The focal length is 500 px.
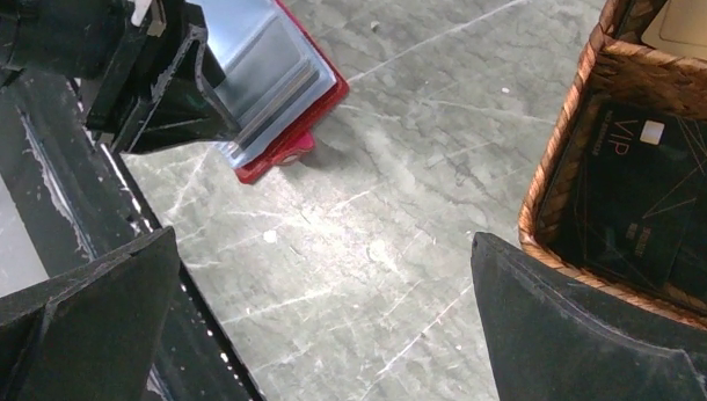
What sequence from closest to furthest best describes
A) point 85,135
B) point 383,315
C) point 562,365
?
point 562,365, point 383,315, point 85,135

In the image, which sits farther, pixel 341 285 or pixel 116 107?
pixel 341 285

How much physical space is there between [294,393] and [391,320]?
0.085 meters

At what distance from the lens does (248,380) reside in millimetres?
356

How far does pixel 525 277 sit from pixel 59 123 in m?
0.470

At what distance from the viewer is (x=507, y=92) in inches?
11.63

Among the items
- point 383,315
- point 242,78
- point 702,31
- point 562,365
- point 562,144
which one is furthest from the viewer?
point 242,78

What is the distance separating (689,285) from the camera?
0.819ft

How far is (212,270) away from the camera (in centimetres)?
37.1

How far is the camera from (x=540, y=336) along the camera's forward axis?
10.0cm

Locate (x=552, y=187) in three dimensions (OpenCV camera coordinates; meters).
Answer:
(0.106, -0.007, 0.271)

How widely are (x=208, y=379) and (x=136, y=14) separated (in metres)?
0.256

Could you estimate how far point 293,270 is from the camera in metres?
0.343

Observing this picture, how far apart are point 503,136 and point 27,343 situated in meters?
0.263

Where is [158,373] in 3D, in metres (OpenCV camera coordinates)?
(-0.149, 0.132, 0.382)

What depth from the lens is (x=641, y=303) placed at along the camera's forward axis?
0.194 m

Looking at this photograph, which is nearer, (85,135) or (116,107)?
(116,107)

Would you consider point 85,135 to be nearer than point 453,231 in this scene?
No

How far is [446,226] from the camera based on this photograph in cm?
30.4

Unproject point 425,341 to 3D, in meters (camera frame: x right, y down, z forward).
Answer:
(0.043, 0.084, 0.304)

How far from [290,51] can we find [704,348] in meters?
0.312

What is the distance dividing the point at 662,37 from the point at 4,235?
550 millimetres

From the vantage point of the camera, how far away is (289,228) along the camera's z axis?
13.68 inches
